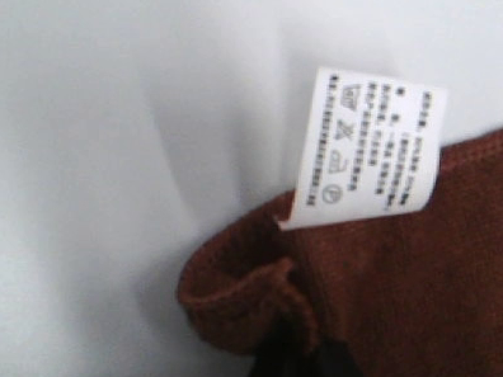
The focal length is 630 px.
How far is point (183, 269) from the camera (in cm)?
11.7
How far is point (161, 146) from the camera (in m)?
0.12
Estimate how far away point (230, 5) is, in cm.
12.5
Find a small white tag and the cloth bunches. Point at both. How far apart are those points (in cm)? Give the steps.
Small white tag: pixel (365, 150), depth ≈ 11.5 cm
Cloth bunches: pixel (236, 302), depth ≈ 11.3 cm
Offset in the image plane ≈ 3.6 cm
Depth offset = 11.5 − 11.3 = 0.2 cm
Distance = √(offset in the image plane² + depth offset²) = √(3.6² + 0.2²) = 3.6 cm
